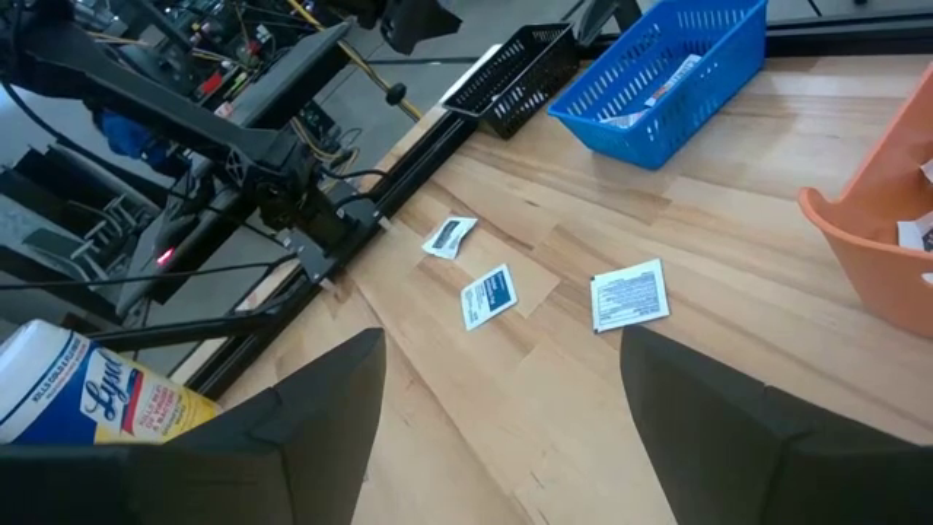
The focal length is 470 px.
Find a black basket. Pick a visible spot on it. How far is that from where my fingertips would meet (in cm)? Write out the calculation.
Where the fingertips would meet: pixel (508, 345), depth ≈ 10.9 cm
Black basket: pixel (532, 64), depth ≈ 52.6 cm
Forward = object depth - fingertip depth = 52.6 - 10.9 = 41.7 cm
Right of the fingertips ≈ 6.8 cm
Down from the fingertips ≈ -24.3 cm
Total distance = √(forward² + right² + down²) = √(41.7² + 6.8² + (-24.3)²) = 48.7 cm
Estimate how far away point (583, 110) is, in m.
0.44
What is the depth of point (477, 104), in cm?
62.4
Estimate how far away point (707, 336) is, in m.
0.27
